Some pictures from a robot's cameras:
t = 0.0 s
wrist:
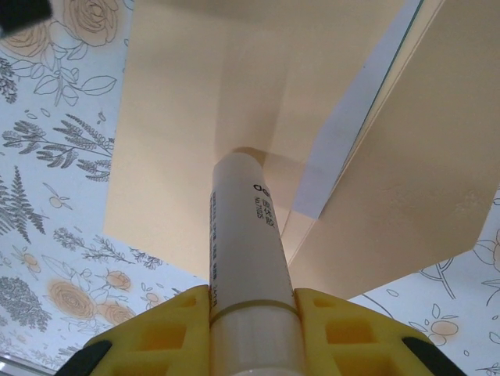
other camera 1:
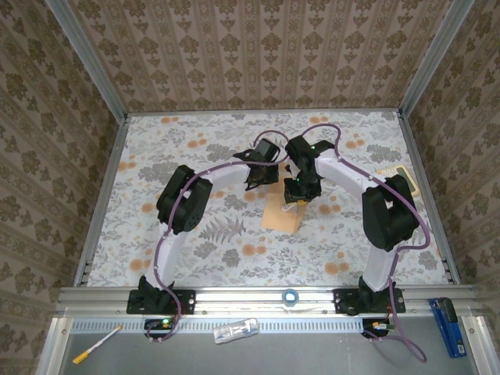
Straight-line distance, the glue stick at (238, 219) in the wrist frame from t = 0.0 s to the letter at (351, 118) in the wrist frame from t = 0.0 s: 6 centimeters.
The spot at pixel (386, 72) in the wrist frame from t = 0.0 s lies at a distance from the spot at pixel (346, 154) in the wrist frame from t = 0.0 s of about 3 centimeters.
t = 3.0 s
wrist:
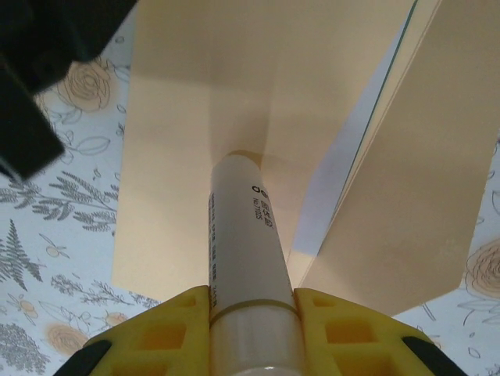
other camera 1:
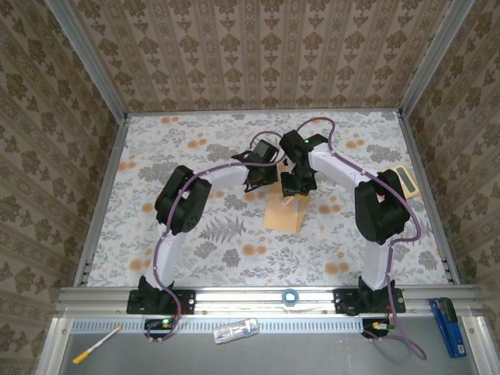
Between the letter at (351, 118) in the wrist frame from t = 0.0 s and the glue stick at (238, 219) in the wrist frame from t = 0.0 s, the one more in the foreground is the glue stick.
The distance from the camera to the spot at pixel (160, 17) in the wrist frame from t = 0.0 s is 13 centimeters.
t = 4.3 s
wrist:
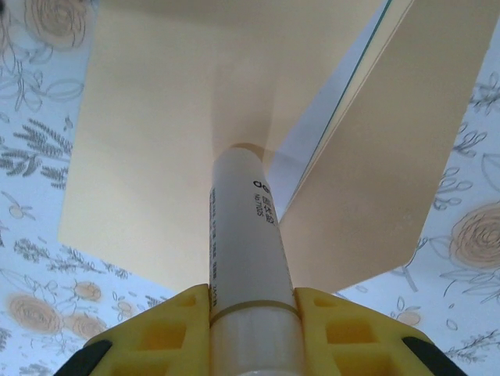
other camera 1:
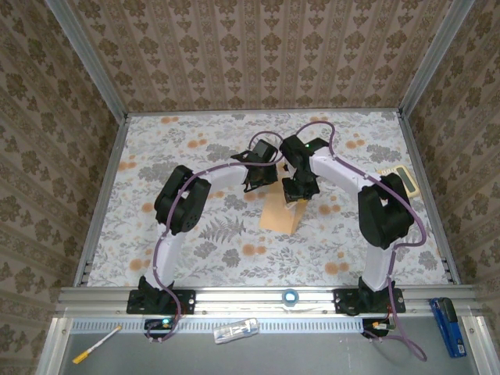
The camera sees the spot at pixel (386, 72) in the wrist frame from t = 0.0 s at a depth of 11 centimeters.
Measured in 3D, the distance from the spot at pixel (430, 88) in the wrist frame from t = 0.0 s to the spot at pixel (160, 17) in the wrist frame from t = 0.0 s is 11 centimeters.
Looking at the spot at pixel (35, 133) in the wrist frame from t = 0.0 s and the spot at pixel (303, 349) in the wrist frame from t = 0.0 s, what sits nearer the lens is the spot at pixel (303, 349) in the wrist frame from t = 0.0 s.
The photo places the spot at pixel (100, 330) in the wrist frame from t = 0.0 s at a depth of 24 centimeters.
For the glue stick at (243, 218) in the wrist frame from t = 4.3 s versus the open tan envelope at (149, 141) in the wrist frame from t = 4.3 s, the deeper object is the open tan envelope.
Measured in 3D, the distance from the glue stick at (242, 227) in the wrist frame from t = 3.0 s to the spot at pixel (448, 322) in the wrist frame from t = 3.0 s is 15 centimeters.
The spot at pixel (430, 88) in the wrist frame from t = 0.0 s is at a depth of 11 centimeters.
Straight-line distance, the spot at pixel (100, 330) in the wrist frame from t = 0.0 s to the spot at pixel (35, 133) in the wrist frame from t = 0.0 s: 16 centimeters.
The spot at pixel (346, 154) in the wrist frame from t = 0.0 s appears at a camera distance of 13 centimeters.
